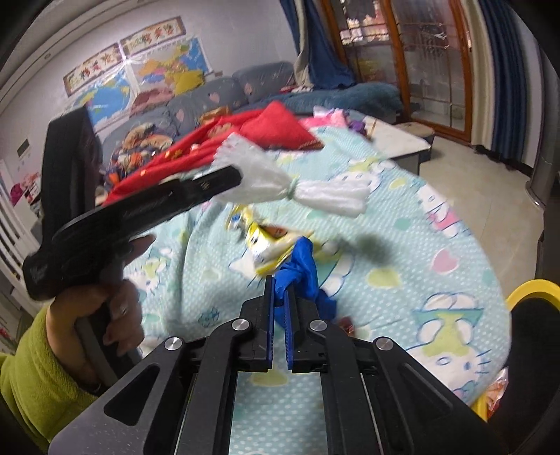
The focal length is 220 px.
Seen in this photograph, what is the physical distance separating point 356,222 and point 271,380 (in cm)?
19.6

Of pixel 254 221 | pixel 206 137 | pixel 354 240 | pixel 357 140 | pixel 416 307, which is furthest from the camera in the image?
pixel 206 137

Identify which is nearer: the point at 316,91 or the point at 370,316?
the point at 370,316

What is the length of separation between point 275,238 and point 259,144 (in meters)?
0.333

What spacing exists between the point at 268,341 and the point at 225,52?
335.2 cm

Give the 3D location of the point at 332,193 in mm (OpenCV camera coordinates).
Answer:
(46, -31, 174)

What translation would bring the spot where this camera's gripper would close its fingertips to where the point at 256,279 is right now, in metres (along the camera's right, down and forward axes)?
(-0.025, 0.016, 0.097)

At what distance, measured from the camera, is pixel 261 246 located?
0.756 feet

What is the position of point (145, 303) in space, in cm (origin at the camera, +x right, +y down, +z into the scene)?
(-17.4, 9.7, 23.1)

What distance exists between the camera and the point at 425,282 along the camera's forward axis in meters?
0.160

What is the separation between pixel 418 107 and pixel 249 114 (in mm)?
2211

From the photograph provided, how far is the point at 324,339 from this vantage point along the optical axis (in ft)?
0.230

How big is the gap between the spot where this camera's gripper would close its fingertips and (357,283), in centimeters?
9.5

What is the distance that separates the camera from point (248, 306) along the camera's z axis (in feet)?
0.311

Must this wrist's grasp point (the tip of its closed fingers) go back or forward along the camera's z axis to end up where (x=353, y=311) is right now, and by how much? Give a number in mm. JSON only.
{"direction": "forward", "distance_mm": 40}

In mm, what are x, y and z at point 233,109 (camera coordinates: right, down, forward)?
(-551, -1485, 2302)

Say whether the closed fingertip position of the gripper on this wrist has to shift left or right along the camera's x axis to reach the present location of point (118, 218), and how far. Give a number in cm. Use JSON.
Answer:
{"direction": "left", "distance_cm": 7.6}

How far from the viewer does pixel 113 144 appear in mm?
1733

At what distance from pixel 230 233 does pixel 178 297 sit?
115 mm

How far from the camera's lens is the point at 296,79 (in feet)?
6.748

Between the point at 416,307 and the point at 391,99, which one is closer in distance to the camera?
the point at 416,307

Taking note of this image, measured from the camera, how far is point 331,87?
182.1 centimetres

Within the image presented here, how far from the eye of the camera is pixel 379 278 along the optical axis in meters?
0.182

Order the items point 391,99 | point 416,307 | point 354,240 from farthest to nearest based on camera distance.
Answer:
point 391,99 > point 354,240 > point 416,307

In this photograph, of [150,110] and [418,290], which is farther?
[150,110]

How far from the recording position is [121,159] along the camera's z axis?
152.0 cm

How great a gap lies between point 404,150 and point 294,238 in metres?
0.679
